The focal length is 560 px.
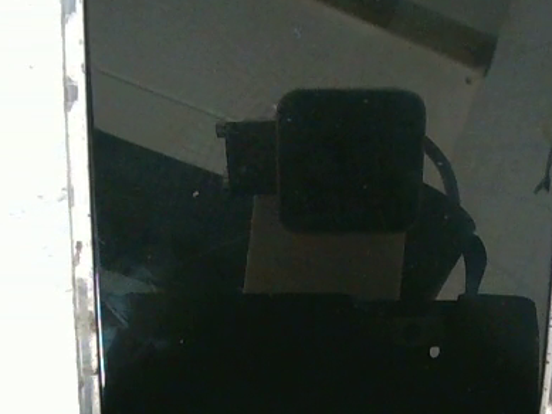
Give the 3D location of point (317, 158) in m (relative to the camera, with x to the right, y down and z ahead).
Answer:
(0.006, -0.007, 0.084)

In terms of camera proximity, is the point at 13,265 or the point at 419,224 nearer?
the point at 419,224

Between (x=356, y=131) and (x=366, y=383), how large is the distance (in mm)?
39

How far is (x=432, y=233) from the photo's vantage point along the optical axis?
8.3 cm

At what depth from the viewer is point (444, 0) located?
0.272ft

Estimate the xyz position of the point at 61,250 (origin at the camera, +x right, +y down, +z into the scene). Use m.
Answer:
(-0.042, 0.009, 0.112)

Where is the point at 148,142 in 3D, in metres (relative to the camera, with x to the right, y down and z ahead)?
(-0.019, -0.010, 0.087)

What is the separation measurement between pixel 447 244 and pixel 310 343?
0.026 metres

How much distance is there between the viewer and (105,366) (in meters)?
0.087

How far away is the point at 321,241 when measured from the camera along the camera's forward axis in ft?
0.277

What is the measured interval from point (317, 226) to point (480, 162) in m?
0.026

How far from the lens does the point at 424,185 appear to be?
83mm

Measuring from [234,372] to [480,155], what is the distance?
1.97 inches

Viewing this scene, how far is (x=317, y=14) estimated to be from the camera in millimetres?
84

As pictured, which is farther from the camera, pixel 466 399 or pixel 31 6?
pixel 31 6

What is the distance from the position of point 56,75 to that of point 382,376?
8.3 cm

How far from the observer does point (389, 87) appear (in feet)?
0.273

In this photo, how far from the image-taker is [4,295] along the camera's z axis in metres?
0.114

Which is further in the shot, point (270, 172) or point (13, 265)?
point (13, 265)

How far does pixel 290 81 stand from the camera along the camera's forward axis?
3.34 inches
